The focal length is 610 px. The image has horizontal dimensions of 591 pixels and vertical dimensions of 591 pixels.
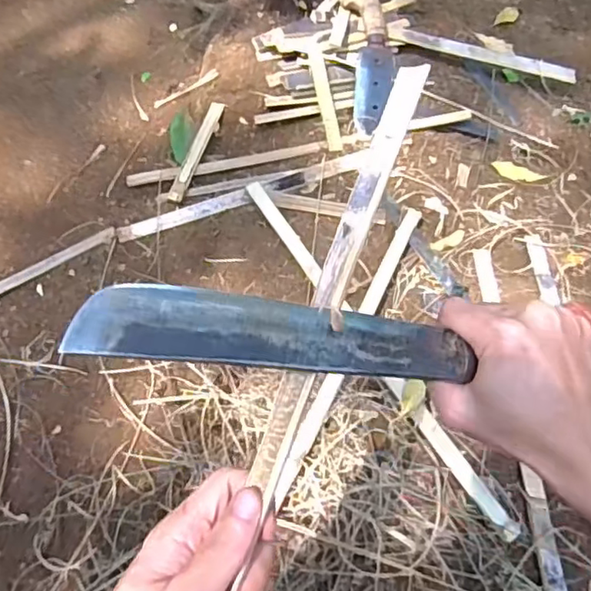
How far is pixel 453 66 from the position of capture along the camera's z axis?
129.0 cm

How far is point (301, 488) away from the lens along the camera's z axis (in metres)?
0.816

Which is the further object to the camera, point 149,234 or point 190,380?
point 149,234

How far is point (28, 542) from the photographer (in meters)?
0.797

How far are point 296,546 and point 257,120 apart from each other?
749mm

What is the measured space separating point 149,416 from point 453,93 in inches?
34.32

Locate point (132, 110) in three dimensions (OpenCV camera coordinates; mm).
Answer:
(-327, -376, 1192)

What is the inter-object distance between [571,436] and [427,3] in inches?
53.19

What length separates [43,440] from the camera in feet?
2.836

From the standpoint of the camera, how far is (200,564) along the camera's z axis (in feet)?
0.990

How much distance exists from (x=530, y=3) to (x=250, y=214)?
41.96 inches

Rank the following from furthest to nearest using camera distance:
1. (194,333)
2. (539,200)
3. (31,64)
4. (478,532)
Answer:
1. (31,64)
2. (539,200)
3. (478,532)
4. (194,333)

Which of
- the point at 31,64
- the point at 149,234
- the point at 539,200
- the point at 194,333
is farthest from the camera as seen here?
the point at 31,64

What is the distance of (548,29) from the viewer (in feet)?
4.838

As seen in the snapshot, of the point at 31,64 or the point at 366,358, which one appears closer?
the point at 366,358

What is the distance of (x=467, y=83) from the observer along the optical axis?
1.239m

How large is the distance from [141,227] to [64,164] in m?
0.233

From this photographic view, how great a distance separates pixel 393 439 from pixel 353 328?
1.873 ft

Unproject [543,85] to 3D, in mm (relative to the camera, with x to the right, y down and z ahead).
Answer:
(546, -465, 1301)

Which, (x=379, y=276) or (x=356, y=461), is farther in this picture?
(x=379, y=276)

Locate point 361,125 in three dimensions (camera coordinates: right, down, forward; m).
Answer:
(0.124, -0.320, 1.110)

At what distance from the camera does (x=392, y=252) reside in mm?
999

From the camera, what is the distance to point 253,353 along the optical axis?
0.999ft
